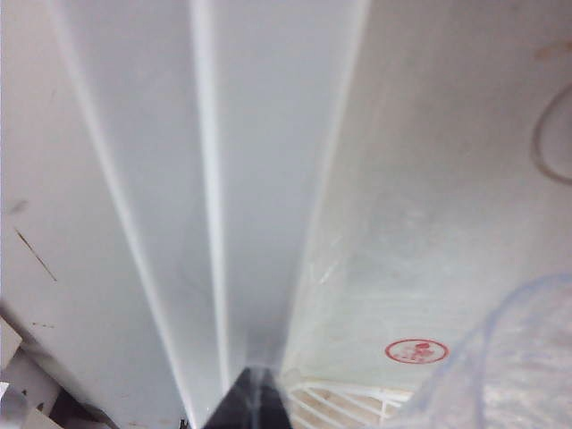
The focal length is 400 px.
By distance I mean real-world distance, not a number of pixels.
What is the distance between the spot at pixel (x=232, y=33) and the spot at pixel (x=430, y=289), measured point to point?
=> 102 mm
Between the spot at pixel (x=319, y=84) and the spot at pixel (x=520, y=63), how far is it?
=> 38 mm
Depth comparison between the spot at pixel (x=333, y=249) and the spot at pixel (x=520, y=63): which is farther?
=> The spot at pixel (x=333, y=249)
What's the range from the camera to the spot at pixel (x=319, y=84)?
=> 85 mm
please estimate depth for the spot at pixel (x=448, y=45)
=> 74 mm
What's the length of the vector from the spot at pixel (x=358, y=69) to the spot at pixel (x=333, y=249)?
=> 57 mm
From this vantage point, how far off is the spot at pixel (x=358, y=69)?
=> 80 mm
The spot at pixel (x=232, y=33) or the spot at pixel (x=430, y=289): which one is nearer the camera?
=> The spot at pixel (x=232, y=33)
